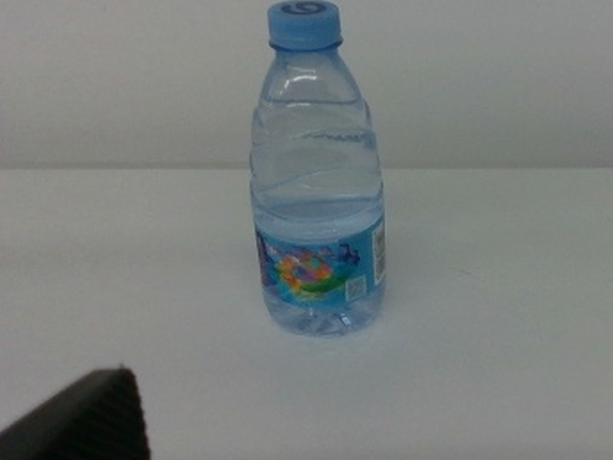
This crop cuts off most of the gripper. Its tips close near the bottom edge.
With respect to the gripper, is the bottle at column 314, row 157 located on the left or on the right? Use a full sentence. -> For alignment with the bottle at column 314, row 157, the direction of travel is left.
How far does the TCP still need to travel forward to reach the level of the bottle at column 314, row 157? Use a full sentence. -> Looking down the gripper's axis, the fingertips are behind the bottle at column 314, row 157 by 248 millimeters.
